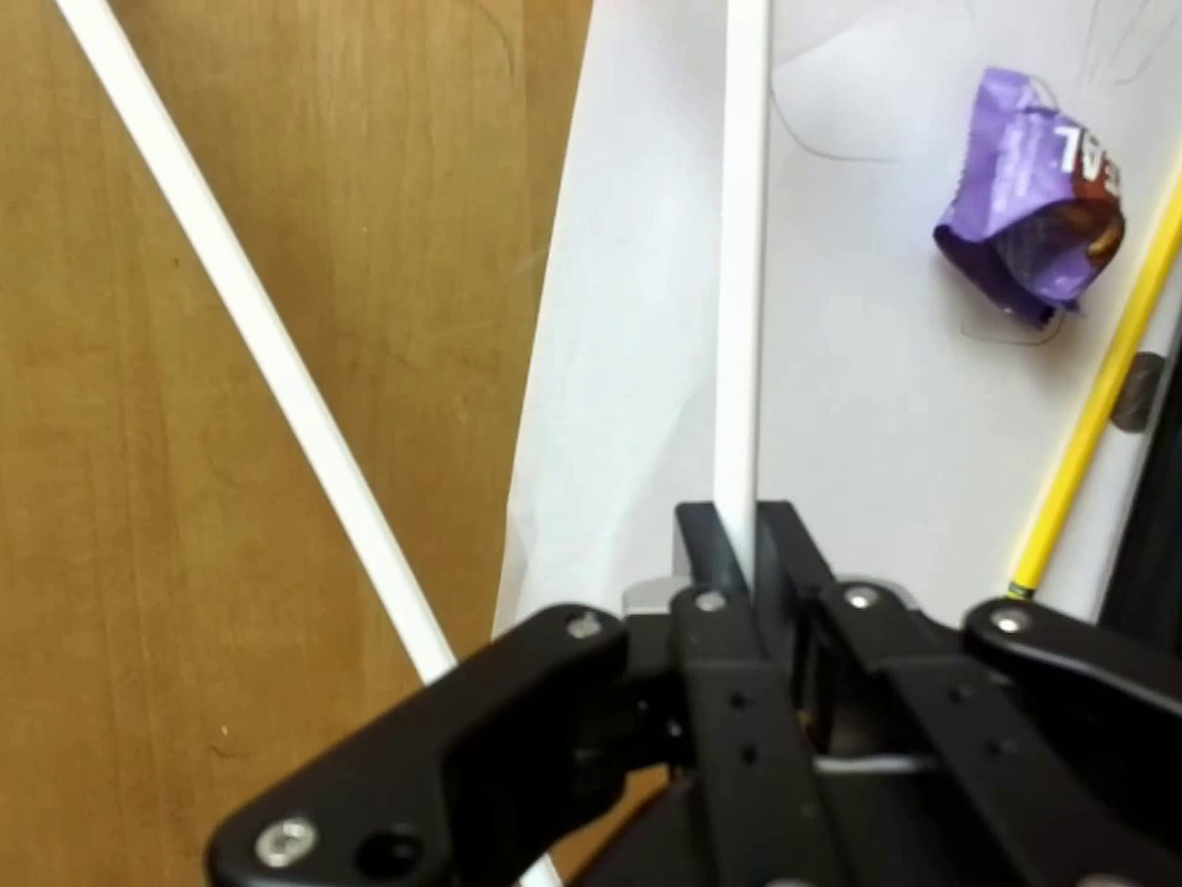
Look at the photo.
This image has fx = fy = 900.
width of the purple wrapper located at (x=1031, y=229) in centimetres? 4.1cm.
